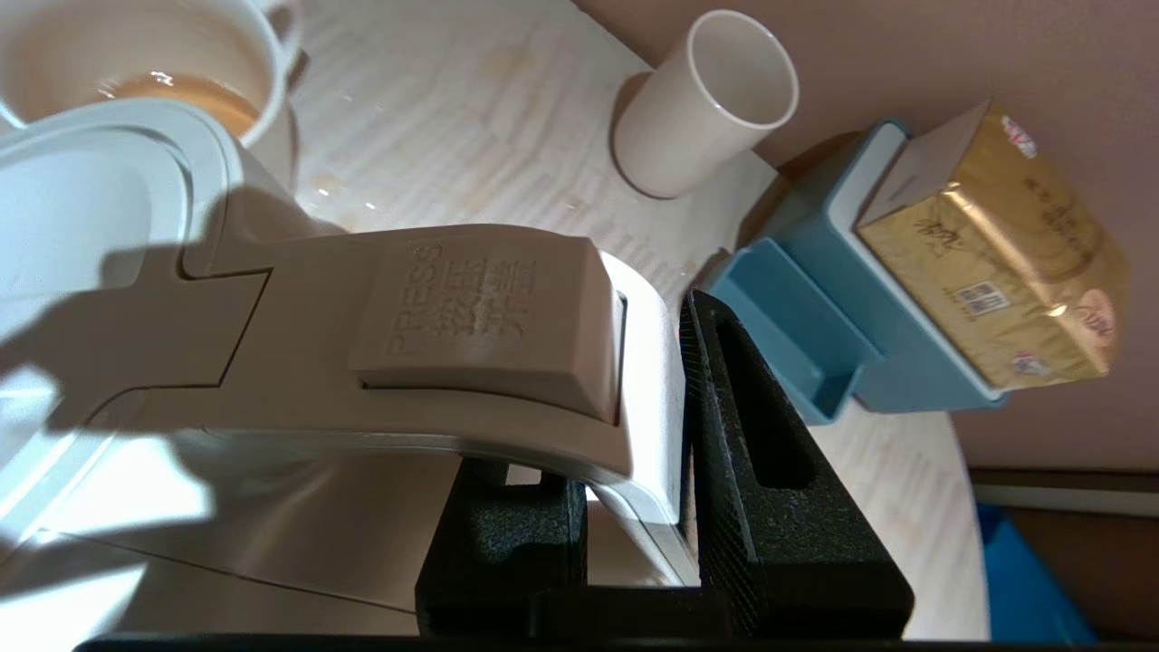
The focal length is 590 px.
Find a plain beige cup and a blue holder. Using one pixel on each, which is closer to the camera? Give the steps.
Plain beige cup: at (705, 100), depth ≈ 29.9 cm
Blue holder: at (814, 336), depth ≈ 38.8 cm
Compare the depths: 29.9 < 38.8
Closer: plain beige cup
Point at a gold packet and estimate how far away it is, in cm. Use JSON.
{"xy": [996, 244], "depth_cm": 28.9}
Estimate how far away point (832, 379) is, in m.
0.396
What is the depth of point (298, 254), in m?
0.076
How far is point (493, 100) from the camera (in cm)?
36.5
